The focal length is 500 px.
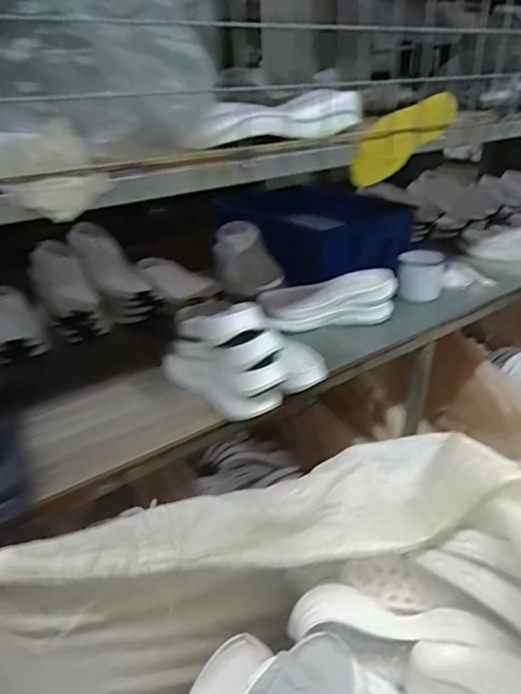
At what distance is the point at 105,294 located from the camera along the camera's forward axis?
3.412 ft

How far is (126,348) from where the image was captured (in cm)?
101.2

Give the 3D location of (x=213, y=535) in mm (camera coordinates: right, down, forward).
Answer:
(-44, 176, 468)

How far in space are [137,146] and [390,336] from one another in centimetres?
73.4

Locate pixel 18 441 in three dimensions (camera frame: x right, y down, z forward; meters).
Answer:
(-0.363, 0.141, 0.752)

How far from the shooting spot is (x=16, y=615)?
350 mm

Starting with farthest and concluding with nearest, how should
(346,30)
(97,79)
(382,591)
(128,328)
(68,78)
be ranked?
1. (128,328)
2. (346,30)
3. (382,591)
4. (97,79)
5. (68,78)

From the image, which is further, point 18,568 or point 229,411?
point 229,411

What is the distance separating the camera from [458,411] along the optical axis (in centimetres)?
165.2

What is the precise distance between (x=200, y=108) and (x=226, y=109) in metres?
0.04

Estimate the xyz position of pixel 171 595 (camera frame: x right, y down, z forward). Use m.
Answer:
(-0.086, 0.241, 0.486)

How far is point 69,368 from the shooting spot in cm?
96.7

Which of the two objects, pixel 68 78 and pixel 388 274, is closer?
pixel 68 78

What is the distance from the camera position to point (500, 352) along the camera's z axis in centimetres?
186.9

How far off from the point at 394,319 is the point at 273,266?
336 millimetres

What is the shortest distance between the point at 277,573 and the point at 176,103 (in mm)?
593

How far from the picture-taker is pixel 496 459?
530 mm

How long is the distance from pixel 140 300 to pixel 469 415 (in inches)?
44.77

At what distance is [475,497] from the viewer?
20.65 inches

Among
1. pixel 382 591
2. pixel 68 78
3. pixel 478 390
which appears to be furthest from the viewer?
pixel 478 390

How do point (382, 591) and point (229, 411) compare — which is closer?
point (382, 591)

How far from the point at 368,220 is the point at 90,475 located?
0.90 m

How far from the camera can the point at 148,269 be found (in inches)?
50.72
